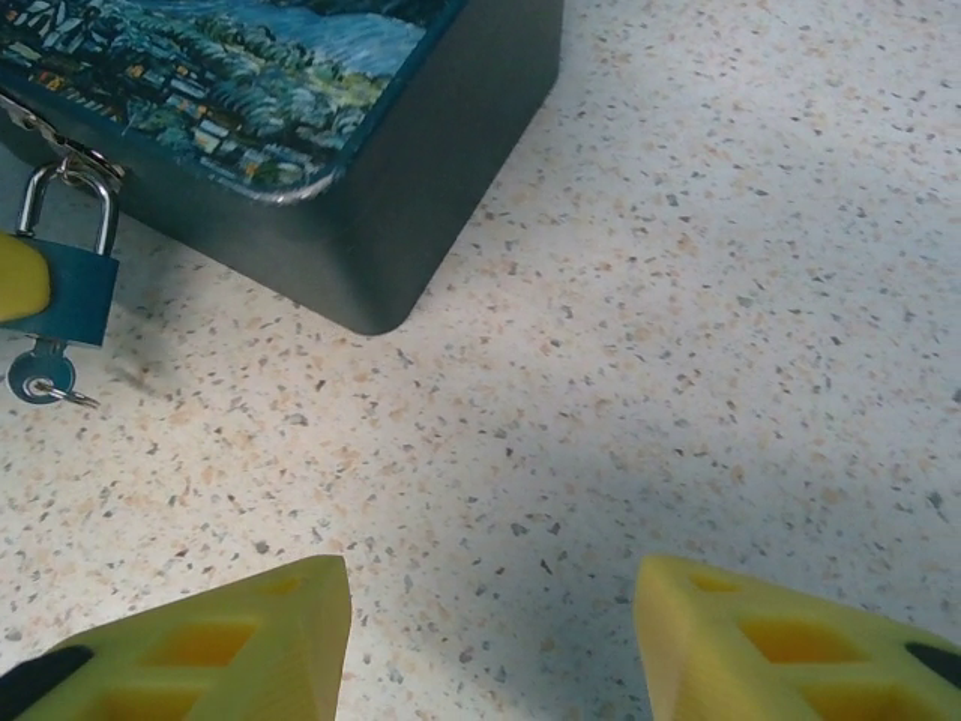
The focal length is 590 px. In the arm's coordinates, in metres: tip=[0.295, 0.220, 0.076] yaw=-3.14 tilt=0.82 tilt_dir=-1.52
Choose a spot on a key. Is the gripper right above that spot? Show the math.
Key: at (38, 377)
Where the gripper would land: (504, 585)
Error right in the image ≈ -0.116 m
Error up in the image ≈ 0.050 m
Image right, in the arm's axes = (cos(yaw), sin(yaw)) = (cos(-3.14), sin(-3.14)) = (-1.000, -0.002)
Image up, in the arm's axes = (-sin(yaw), cos(yaw)) = (0.002, -1.000)
Move = error right × image right + error up × image up = -0.116 × (-1.000, -0.002) + 0.050 × (0.002, -1.000) = (0.116, -0.050) m
New position = tip + move = (0.295, 0.220) + (0.116, -0.050) = (0.411, 0.170) m
Length of the move = √(0.116² + (-0.050)²) = 0.126 m
Lined up (within 0.02 m)? 0.126 ≥ 0.02, so no
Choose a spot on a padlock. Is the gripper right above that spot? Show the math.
Padlock: at (75, 293)
Where the gripper would land: (504, 585)
Error right in the image ≈ -0.106 m
Error up in the image ≈ 0.070 m
Image right, in the arm's axes = (cos(yaw), sin(yaw)) = (cos(-3.14), sin(-3.14)) = (-1.000, -0.002)
Image up, in the arm's axes = (-sin(yaw), cos(yaw)) = (0.002, -1.000)
Move = error right × image right + error up × image up = -0.106 × (-1.000, -0.002) + 0.070 × (0.002, -1.000) = (0.106, -0.070) m
New position = tip + move = (0.295, 0.220) + (0.106, -0.070) = (0.401, 0.150) m
Length of the move = √(0.106² + (-0.070)²) = 0.127 m
Lined up (within 0.02 m)? 0.127 ≥ 0.02, so no
